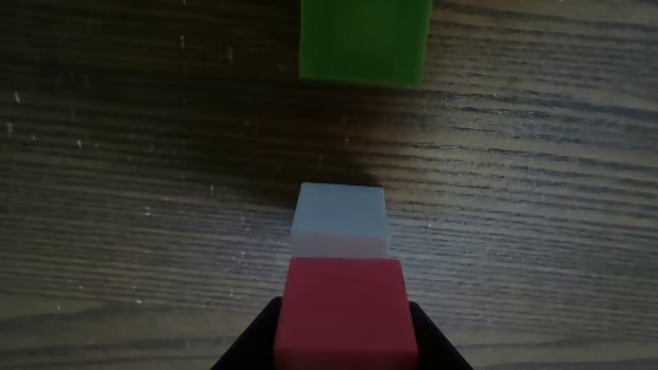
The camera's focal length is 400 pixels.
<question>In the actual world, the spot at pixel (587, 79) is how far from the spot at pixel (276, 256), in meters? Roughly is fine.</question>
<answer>0.11 m</answer>
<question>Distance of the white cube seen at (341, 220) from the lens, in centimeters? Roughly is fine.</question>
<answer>11 cm</answer>
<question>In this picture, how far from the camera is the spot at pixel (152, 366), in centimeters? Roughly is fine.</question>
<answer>17 cm</answer>
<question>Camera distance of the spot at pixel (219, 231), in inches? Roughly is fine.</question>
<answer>5 in</answer>
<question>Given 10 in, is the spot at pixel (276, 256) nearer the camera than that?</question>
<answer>Yep</answer>
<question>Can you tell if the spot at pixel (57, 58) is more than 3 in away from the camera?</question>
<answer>Yep</answer>
